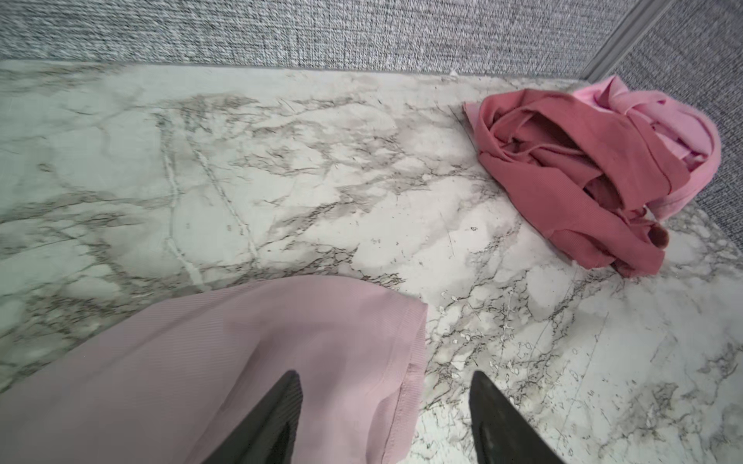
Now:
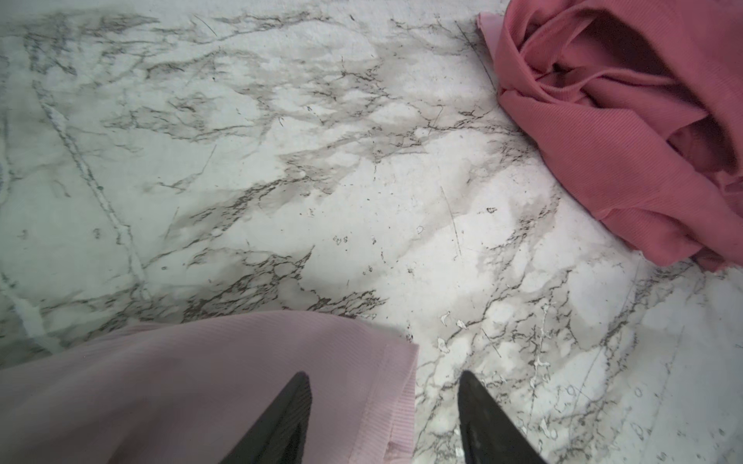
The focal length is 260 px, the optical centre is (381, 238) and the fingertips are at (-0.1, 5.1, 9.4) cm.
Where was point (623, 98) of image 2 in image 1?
[554, 161]
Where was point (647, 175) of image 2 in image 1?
[570, 208]
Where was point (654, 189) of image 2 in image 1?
[575, 216]
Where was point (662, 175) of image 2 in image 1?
[579, 208]
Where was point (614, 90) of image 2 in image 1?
[549, 156]
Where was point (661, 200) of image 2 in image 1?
[580, 224]
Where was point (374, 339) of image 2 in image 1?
[399, 300]
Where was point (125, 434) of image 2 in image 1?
[258, 340]
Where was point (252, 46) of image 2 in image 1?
[316, 118]
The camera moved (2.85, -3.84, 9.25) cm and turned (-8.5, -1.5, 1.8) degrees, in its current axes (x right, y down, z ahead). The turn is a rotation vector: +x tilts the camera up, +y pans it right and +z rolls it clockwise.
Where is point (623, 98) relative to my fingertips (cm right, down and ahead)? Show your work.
Match in image 1: (554, 161)
Lens distortion: small
With the camera's turn undone = (554, 161) rotated by (8.5, 1.5, -1.8) degrees = (572, 109)
Shift in x = 572 - 623 = -51 px
Pixels from centre = 572 - 381 = 191 px
Depth = (focal length · move right - pixels from centre · move ahead) / shift = (260 · 2.85 - 191 · 9.25) / (-51) = (741 - 1766.75) / (-51) = -1025.75 / (-51) = 20.1 cm
Right of the camera ≈ 18.7 cm
Down from the camera ≈ -10.1 cm
Offset = (right, down, depth) - fingertips = (18.7, -10.1, 20.1) - (-0.1, 5.1, 9.4) = (18.8, -15.2, 10.7) cm
Between the fingers? no
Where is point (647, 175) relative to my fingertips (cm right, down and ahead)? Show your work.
Match in image 1: (570, 208)
Lens distortion: small
With the camera's turn undone = (570, 208) rotated by (8.5, 1.5, -1.8) degrees = (585, 160)
Shift in x = 585 - 647 = -62 px
Pixels from centre = 585 - 381 = 204 px
Depth = (focal length · move right - pixels from centre · move ahead) / shift = (260 · 2.85 - 204 · 9.25) / (-62) = (741 - 1887) / (-62) = -1146 / (-62) = 18.5 cm
Right of the camera ≈ 19.0 cm
Down from the camera ≈ -4.2 cm
Offset = (right, down, depth) - fingertips = (19.0, -4.2, 18.5) - (-0.1, 5.1, 9.4) = (19.1, -9.3, 9.1) cm
Between the fingers? no
